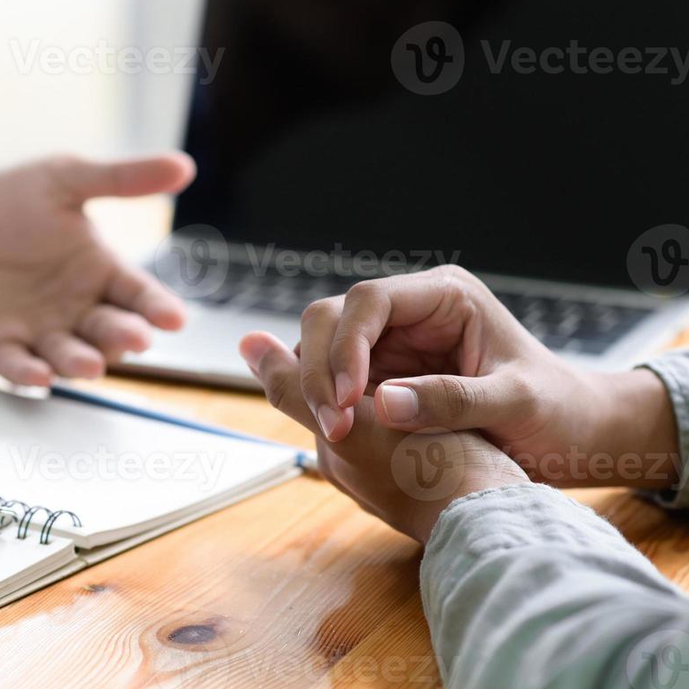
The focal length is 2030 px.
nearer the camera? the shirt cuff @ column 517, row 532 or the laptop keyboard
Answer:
shirt cuff
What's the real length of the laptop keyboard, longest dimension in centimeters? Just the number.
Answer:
24.5
